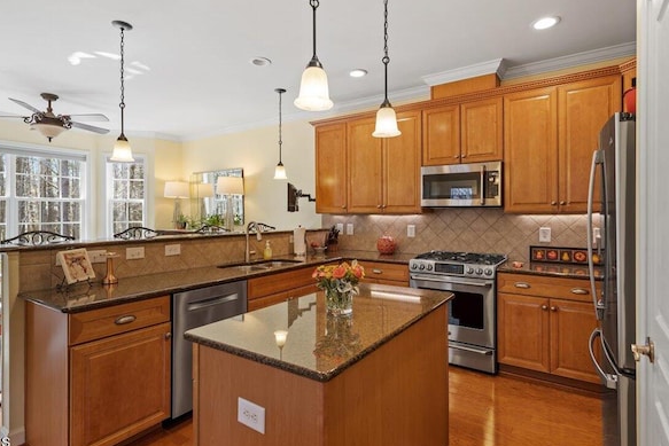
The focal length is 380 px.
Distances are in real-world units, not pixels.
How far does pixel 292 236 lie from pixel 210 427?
2909 mm

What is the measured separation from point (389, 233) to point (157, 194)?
449 centimetres

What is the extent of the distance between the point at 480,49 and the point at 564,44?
67 cm

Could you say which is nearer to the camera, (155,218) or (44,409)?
(44,409)

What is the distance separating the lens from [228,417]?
1.41 meters

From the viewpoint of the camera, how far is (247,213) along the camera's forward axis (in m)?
6.05

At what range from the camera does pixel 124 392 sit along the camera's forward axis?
2.20m

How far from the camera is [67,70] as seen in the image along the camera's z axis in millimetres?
3915

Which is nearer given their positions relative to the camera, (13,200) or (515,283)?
(515,283)

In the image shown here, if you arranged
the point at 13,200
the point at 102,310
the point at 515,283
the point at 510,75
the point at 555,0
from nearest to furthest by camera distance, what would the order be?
the point at 102,310 < the point at 555,0 < the point at 515,283 < the point at 510,75 < the point at 13,200

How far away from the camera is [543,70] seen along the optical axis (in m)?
3.55

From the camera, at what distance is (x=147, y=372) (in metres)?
2.31

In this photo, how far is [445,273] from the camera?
3402 millimetres

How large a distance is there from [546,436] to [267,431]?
199 centimetres

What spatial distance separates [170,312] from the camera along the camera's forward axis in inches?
95.5

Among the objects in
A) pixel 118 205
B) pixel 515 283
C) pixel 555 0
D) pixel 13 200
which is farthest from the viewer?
pixel 118 205

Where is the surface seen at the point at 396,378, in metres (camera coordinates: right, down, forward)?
(0.26, 0.65, 1.57)

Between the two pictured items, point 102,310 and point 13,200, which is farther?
point 13,200

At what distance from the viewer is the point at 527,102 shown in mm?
3292

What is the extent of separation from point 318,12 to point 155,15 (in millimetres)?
1215

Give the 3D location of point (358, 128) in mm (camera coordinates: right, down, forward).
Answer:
(276, -1073, 4280)

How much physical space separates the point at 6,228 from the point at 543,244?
705 cm

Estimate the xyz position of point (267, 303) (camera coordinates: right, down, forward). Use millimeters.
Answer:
(-551, 666, 3142)
